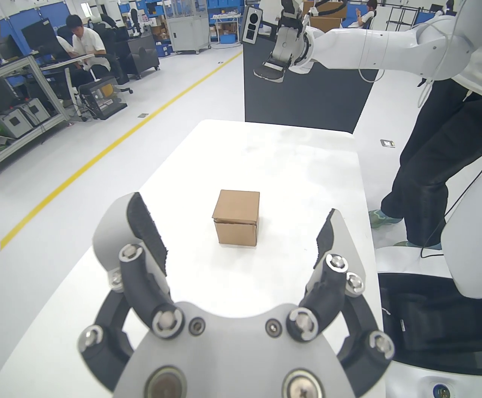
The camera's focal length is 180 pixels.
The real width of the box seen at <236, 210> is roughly 0.083 metres.
